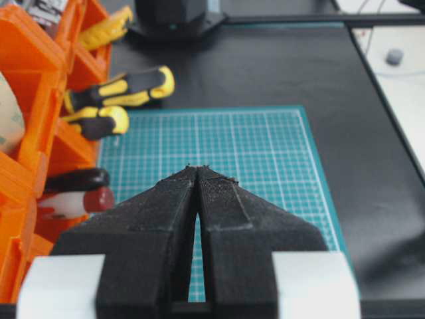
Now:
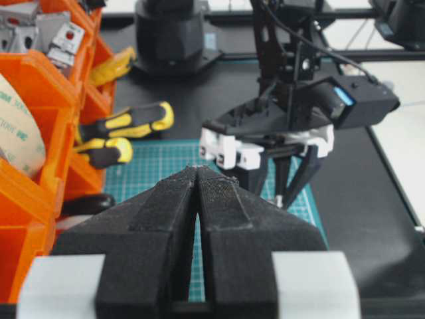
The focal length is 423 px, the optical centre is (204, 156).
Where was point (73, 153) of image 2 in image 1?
[62, 123]
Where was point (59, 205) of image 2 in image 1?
[41, 184]
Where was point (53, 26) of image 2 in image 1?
out of view
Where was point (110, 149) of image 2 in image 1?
[104, 119]
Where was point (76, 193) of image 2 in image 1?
[65, 167]
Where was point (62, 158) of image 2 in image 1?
[46, 129]
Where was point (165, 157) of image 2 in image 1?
[166, 128]
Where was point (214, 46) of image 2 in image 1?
[218, 9]
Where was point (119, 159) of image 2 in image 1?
[114, 130]
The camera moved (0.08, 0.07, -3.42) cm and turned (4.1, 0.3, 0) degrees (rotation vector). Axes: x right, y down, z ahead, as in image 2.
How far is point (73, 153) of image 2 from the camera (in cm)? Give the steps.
Same point in image 1: (62, 123)
Lens distortion: small
Corrected for the turn = (62, 123) rotated by (-4.1, -0.3, 0) degrees = (60, 153)
Parallax in x = 60 - 73 = -13 px
Pixels from centre = 60 - 204 = -144 px
Depth = (focal length · move right - pixels from centre · move ahead) / parallax = (423 · 0.08 - (-144) · (-3.42)) / (-13) = (33.84 - 492.48) / (-13) = -458.64 / (-13) = 35.3 cm
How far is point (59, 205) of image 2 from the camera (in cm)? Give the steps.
Same point in image 1: (41, 184)
Lens distortion: small
Corrected for the turn = (41, 184) rotated by (-4.1, -0.3, 0) degrees = (37, 215)
Parallax in x = 37 - 59 = -22 px
Pixels from centre = 37 - 204 = -167 px
Depth = (focal length · move right - pixels from centre · move ahead) / parallax = (423 · 0.08 - (-167) · (-3.42)) / (-22) = (33.84 - 571.14) / (-22) = -537.3 / (-22) = 24.4 cm
